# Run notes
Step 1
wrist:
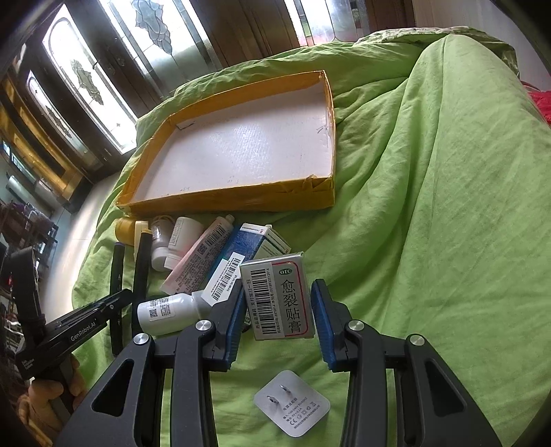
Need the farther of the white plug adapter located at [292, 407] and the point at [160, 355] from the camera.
Looks like the white plug adapter located at [292, 407].

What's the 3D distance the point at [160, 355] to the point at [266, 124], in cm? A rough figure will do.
30 cm

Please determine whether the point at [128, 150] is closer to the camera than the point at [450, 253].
No.

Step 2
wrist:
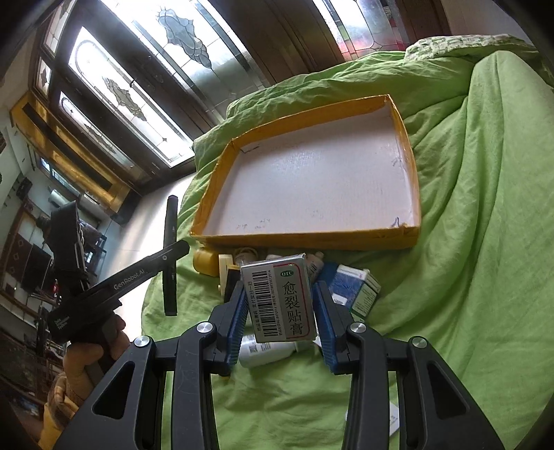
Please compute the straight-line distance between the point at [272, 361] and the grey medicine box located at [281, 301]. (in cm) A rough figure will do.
I get 12 cm.

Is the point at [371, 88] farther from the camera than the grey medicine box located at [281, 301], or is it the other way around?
The point at [371, 88] sits farther back.

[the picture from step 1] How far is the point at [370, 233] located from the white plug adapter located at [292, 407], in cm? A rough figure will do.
Approximately 15 cm.

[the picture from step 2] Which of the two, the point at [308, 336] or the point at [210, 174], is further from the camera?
Probably the point at [210, 174].

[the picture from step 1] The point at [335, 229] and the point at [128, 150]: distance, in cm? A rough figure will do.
Just about 200 cm.

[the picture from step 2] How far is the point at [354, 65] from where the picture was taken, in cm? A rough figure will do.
Roughly 36 cm from the viewpoint.

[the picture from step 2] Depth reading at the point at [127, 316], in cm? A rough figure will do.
Looks like 136 cm.

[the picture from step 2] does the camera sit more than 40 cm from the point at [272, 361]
No.

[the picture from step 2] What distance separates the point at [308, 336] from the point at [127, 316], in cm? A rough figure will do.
Estimated: 191 cm.

